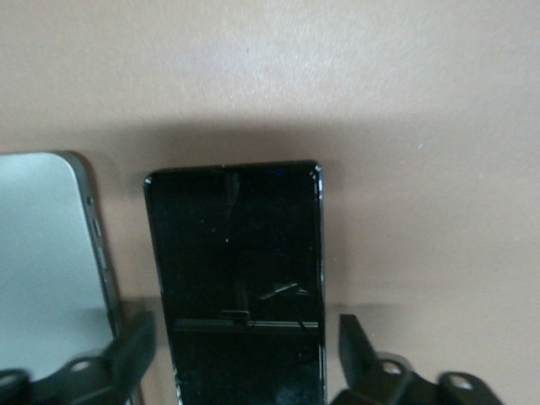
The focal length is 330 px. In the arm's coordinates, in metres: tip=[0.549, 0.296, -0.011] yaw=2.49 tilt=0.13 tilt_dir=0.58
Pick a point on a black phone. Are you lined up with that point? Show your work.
Black phone: at (237, 271)
Spot straight below the gripper: (250, 322)
Offset right in the picture: about -0.002 m
Offset up in the picture: about 0.036 m
Picture right, in the arm's axes = (cos(yaw), sin(yaw)) = (cos(2.49), sin(2.49)) = (-0.795, 0.606)
Picture up, in the arm's axes = (-sin(yaw), cos(yaw)) = (-0.606, -0.795)
Move = offset right * picture right + offset up * picture up = -0.002 * (-0.795, 0.606) + 0.036 * (-0.606, -0.795) = (-0.020, -0.030) m
New position = tip + move = (0.549, 0.296) + (-0.020, -0.030) = (0.529, 0.266) m
Distance to move = sqrt((-0.020)^2 + (-0.030)^2) = 0.036 m
Lined up (within 0.02 m)? 0.036 >= 0.02, so no
